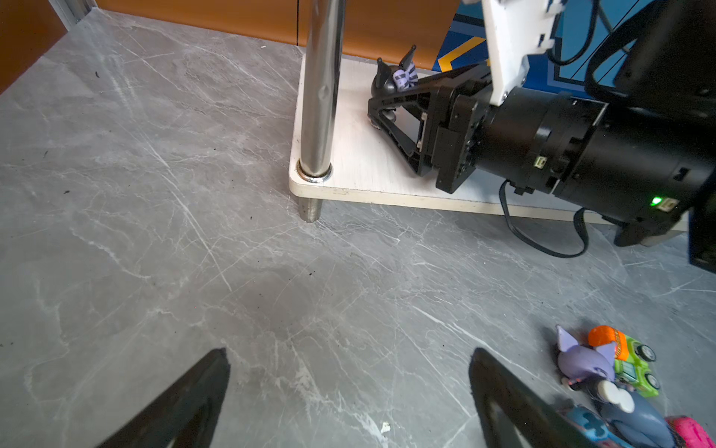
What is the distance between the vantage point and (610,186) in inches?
5.63

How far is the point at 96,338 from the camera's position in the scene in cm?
18.2

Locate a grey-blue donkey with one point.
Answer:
(627, 419)

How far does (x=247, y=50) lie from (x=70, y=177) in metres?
0.288

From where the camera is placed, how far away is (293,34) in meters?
0.460

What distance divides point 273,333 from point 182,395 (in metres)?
0.142

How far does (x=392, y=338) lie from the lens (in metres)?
0.220

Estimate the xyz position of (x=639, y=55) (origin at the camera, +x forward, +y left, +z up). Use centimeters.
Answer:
(12.0, -13.9, 7.3)

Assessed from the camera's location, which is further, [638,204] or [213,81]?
[213,81]

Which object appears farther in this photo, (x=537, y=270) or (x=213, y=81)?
(x=213, y=81)

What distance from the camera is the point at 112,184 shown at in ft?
0.800

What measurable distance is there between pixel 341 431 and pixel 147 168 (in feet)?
0.954

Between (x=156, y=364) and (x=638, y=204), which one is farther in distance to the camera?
(x=156, y=364)

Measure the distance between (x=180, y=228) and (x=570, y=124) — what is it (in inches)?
12.14

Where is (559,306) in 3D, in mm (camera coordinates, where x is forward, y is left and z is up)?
(269, -227, -87)

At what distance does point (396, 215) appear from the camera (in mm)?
289

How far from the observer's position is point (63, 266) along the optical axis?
7.91 inches

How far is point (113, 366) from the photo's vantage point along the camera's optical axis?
0.176m
